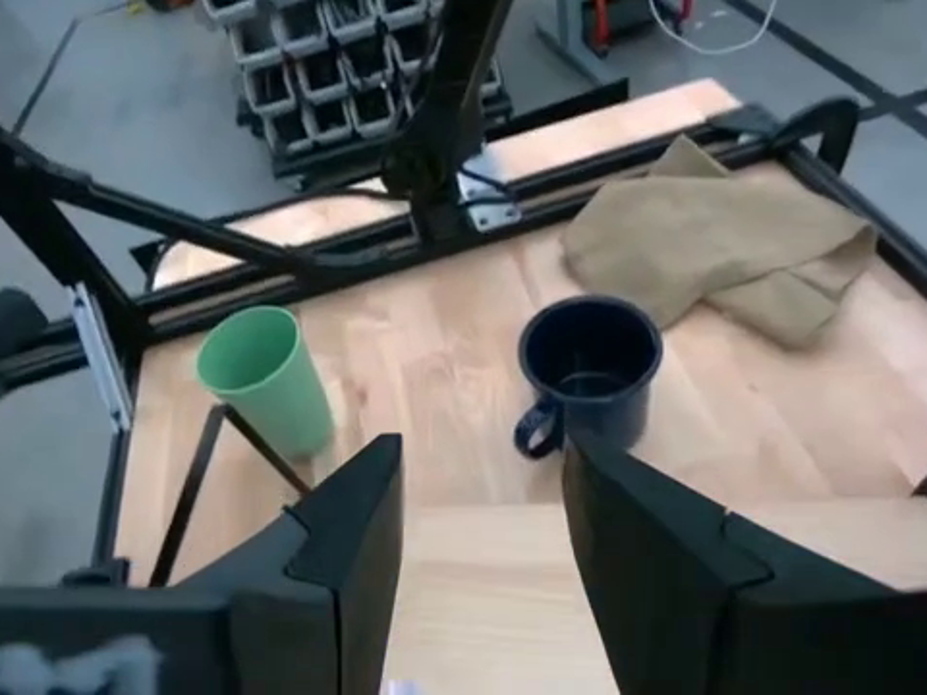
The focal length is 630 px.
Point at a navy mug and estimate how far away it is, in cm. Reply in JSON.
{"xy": [593, 344], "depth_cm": 50.0}
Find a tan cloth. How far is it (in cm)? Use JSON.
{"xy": [686, 234], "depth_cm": 57.6}
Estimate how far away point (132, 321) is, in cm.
67.3
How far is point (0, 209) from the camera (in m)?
0.542
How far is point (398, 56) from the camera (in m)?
2.059
